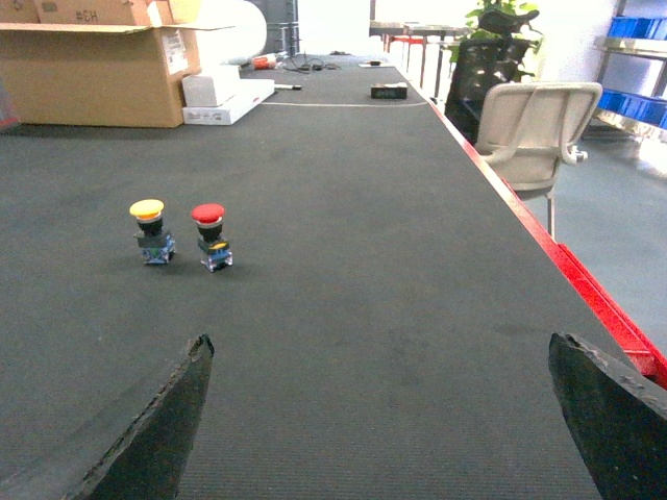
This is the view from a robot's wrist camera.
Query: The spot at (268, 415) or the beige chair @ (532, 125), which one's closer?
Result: spot at (268, 415)
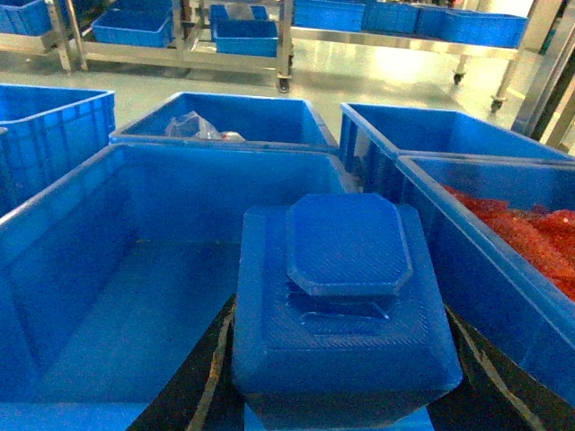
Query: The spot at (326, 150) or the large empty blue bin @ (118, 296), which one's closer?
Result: large empty blue bin @ (118, 296)
